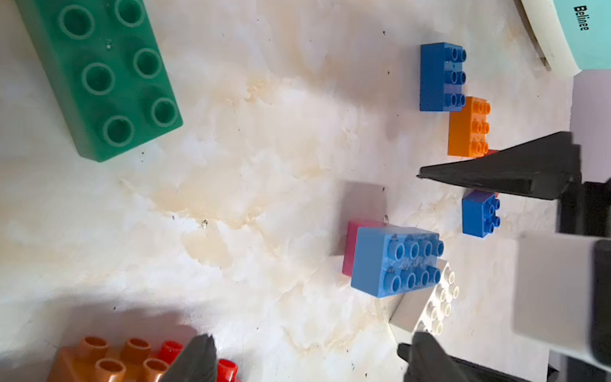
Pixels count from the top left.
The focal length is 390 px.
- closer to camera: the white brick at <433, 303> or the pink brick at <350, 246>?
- the pink brick
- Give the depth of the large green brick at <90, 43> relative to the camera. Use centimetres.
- 11.3cm
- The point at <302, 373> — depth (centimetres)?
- 23.5cm
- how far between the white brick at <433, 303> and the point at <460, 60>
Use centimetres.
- 17.1cm
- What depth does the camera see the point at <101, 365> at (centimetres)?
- 13.1cm
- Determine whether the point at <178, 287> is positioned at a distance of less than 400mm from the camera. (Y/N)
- Y
